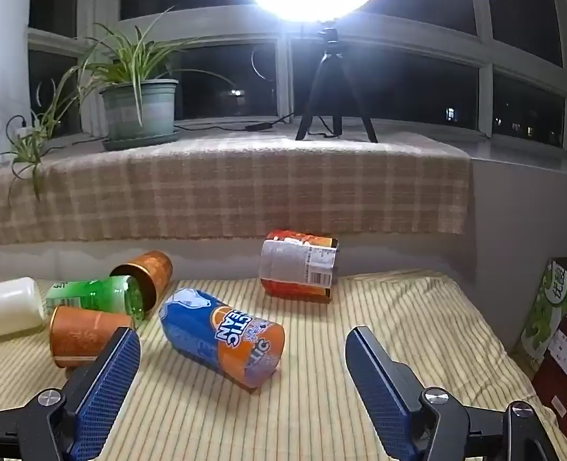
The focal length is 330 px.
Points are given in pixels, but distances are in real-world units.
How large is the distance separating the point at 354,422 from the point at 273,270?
0.213 metres

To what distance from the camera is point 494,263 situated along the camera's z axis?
53.4cm

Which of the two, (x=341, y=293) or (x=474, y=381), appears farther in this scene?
(x=341, y=293)

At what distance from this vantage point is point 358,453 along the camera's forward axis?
0.695 feet

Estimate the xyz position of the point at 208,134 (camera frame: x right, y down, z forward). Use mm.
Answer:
(-153, -201, 646)

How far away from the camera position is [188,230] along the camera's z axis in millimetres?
460

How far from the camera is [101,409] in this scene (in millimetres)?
70

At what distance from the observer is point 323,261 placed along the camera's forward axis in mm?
391

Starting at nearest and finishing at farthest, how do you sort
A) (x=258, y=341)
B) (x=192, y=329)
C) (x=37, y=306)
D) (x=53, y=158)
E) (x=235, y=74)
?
(x=258, y=341) < (x=192, y=329) < (x=37, y=306) < (x=53, y=158) < (x=235, y=74)

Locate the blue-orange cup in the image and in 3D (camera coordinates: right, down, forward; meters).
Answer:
[223, 337], at (-0.052, 0.094, 0.273)

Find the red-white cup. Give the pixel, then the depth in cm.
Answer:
[300,266], 39.7 cm

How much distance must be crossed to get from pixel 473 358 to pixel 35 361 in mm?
502

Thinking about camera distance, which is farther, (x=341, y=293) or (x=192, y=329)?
(x=341, y=293)

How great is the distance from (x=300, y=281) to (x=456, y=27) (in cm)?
134.6

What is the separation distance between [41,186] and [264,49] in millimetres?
927

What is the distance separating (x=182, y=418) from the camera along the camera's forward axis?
0.241 meters

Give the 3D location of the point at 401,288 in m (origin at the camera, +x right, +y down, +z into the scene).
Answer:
(0.165, 0.078, 0.429)

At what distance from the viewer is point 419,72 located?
3.692 ft

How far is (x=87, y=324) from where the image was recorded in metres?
0.267
